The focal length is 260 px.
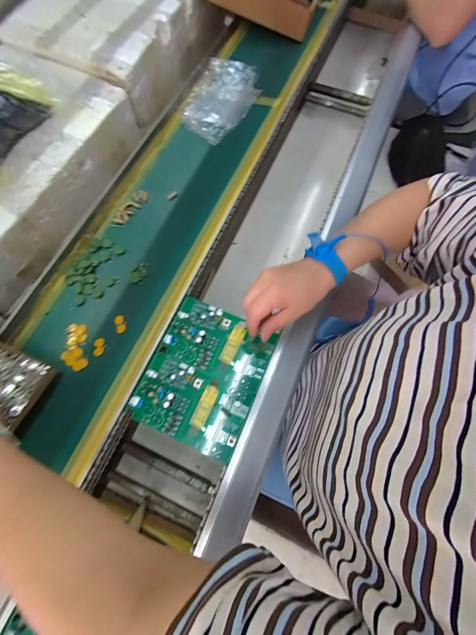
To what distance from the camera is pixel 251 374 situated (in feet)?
1.247

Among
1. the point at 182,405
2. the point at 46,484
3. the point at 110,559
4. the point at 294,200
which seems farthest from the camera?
the point at 294,200

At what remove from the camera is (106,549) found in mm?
202

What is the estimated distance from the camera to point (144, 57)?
19.89 inches

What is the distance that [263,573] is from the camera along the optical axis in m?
0.217

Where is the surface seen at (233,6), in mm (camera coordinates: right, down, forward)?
(-10, -678, 566)

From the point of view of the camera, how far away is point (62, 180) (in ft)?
1.423

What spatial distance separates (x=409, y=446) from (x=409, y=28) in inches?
35.15

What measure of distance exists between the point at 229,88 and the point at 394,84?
37.9 cm

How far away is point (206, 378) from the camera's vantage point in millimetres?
379

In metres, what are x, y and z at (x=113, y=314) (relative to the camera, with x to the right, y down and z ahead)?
(-0.192, -0.004, 0.402)

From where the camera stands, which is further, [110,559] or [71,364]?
[71,364]

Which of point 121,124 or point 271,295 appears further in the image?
point 121,124

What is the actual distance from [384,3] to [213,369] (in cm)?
117.8

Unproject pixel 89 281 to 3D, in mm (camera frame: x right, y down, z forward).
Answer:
(-238, -58, 417)

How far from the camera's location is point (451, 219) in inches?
11.22

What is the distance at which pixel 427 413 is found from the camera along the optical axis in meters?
0.205

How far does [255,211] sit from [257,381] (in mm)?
365

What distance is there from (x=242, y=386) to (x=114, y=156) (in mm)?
502

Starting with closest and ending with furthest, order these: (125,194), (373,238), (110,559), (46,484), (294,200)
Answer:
(110,559), (46,484), (373,238), (125,194), (294,200)

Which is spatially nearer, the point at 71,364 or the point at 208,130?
the point at 71,364

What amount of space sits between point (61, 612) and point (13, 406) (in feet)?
0.792

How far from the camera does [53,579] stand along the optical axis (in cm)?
19.0
